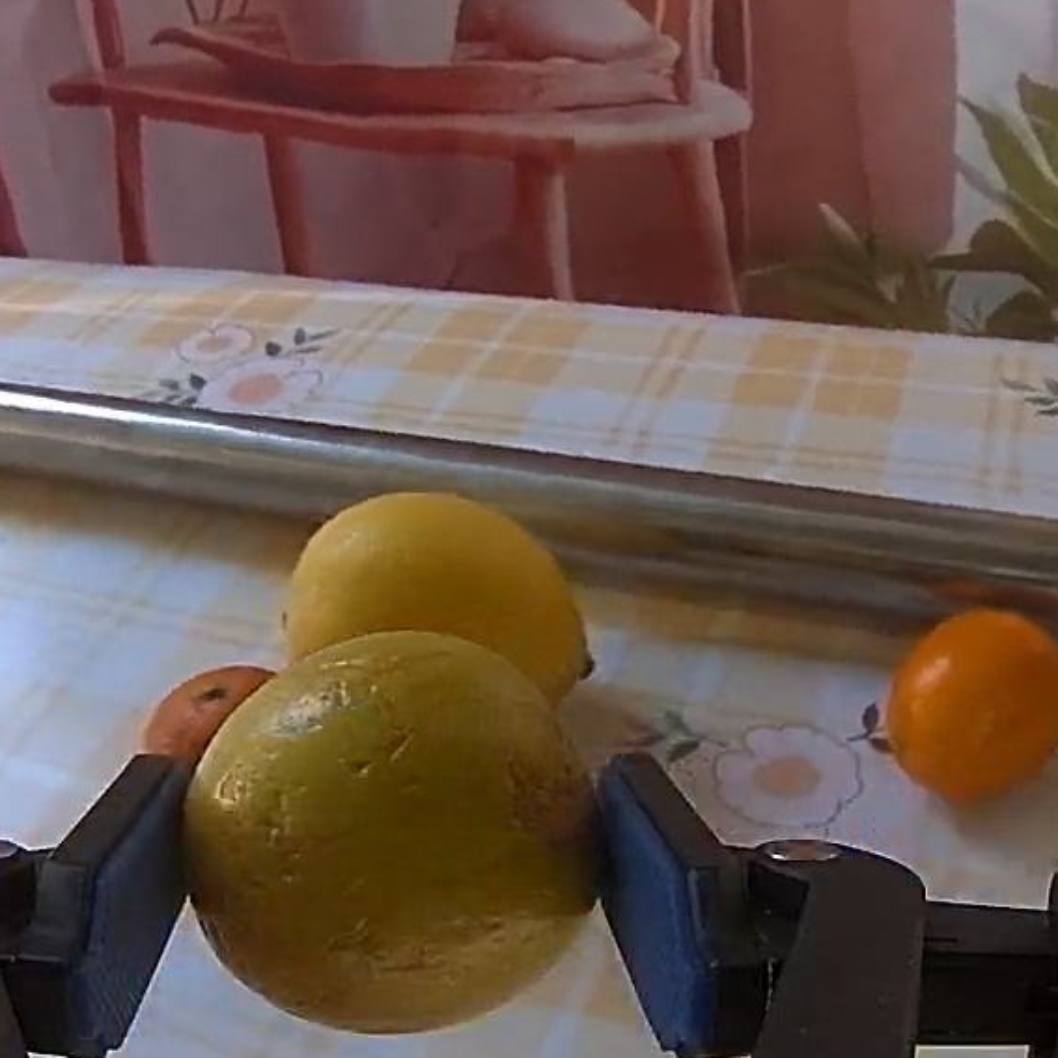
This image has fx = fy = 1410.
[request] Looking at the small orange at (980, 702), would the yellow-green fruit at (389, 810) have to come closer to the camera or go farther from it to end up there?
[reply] farther
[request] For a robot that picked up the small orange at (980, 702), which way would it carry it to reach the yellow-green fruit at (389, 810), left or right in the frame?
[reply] left
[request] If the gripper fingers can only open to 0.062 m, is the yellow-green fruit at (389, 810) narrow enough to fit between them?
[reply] yes
